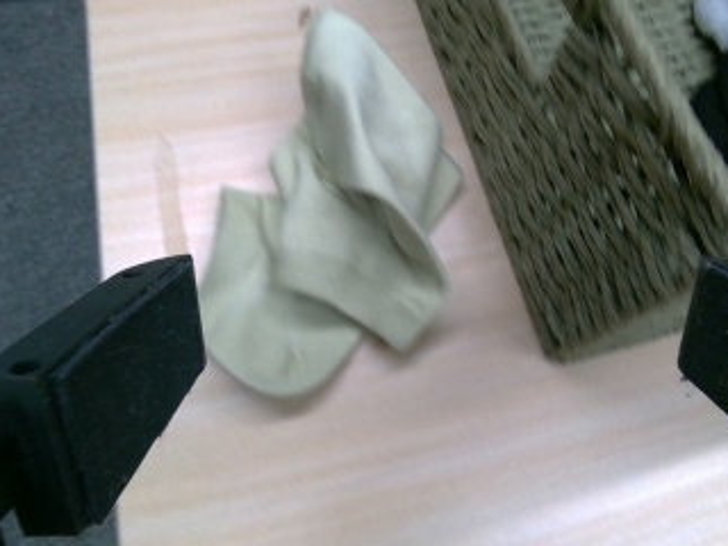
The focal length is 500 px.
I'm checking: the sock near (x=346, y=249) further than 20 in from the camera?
no

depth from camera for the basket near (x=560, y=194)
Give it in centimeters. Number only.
17.3

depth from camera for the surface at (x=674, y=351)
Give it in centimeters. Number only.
21.5

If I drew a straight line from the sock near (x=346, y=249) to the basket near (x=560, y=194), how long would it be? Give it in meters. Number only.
0.095

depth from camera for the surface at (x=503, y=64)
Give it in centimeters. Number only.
19.6

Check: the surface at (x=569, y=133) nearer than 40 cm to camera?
yes

